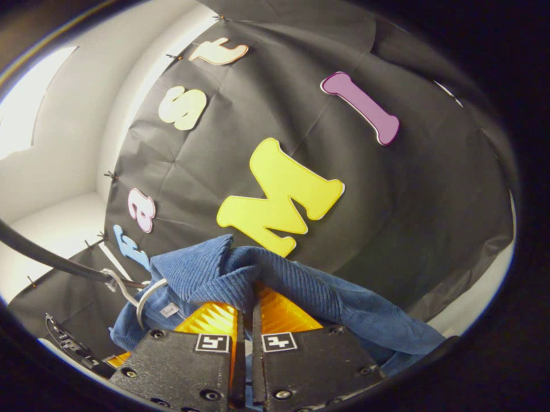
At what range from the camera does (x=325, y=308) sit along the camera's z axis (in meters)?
0.124

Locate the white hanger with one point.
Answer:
(144, 297)

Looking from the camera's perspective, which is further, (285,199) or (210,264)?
(285,199)

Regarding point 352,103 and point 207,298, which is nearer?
point 207,298

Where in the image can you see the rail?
[32,251]

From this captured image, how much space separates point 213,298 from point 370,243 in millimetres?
521

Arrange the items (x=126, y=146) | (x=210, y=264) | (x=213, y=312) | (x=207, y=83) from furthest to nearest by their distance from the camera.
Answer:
1. (x=126, y=146)
2. (x=207, y=83)
3. (x=210, y=264)
4. (x=213, y=312)

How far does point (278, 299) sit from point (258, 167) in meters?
0.455

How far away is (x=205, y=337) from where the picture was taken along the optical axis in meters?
0.059

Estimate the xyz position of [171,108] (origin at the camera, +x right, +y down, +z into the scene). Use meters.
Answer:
(-0.397, -0.457, 0.555)

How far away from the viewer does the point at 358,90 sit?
0.405 m

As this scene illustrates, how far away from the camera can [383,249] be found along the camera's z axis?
49.2cm

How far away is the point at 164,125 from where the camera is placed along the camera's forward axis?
576 millimetres

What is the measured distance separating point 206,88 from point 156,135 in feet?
1.000

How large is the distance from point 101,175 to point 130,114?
0.815m

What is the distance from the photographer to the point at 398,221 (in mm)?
470

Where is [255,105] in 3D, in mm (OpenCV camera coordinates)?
(-46, -354, 486)

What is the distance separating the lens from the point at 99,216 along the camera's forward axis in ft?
3.911

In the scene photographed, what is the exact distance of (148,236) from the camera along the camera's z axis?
2.264ft
